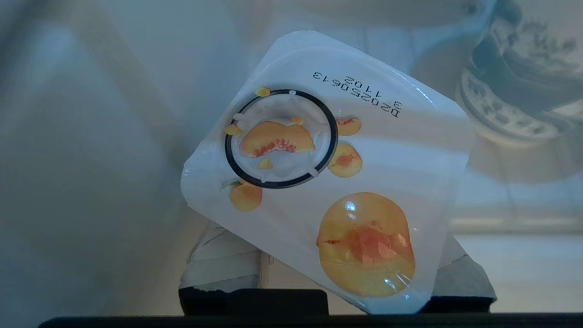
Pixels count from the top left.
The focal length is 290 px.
depth to pixel (28, 166): 23.9 cm
pixel (43, 94) observed depth: 27.4 cm
pixel (94, 34) z-depth: 30.4 cm
line length pixel (95, 89) to pixel (28, 166): 8.5 cm
estimated 3D distance, pixel (140, 21) to pixel (43, 94): 11.6 cm
pixel (140, 21) camera distance: 30.5 cm
pixel (95, 89) z distance from camera: 27.1 cm
